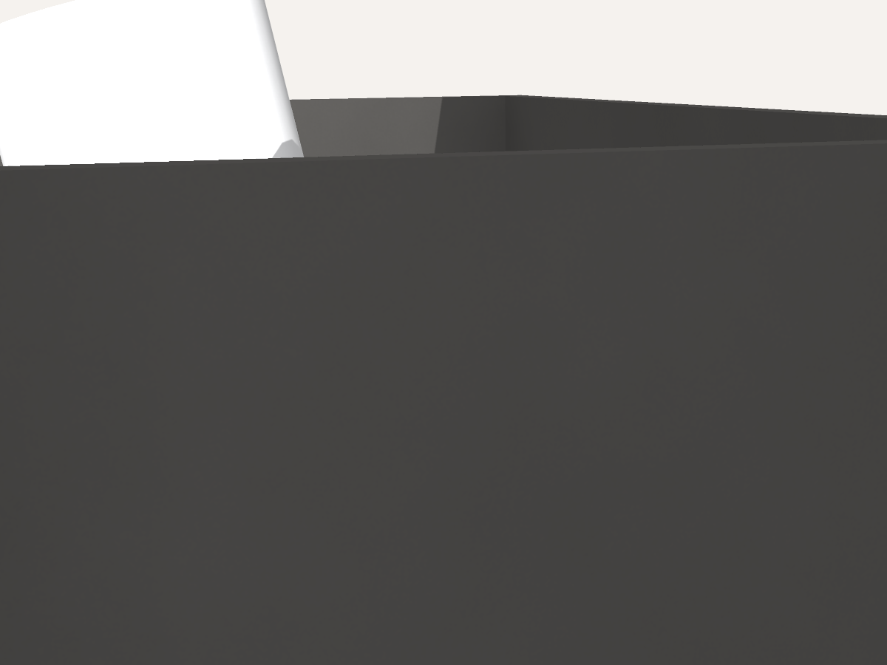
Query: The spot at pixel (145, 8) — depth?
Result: The spot at pixel (145, 8) is at a depth of 439 mm.
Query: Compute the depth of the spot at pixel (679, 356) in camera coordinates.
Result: In camera coordinates, the spot at pixel (679, 356) has a depth of 260 mm.
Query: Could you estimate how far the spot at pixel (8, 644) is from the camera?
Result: The camera is separated from the spot at pixel (8, 644) by 237 mm.
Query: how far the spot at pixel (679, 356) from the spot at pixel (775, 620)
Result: The spot at pixel (679, 356) and the spot at pixel (775, 620) sit about 51 mm from each other.
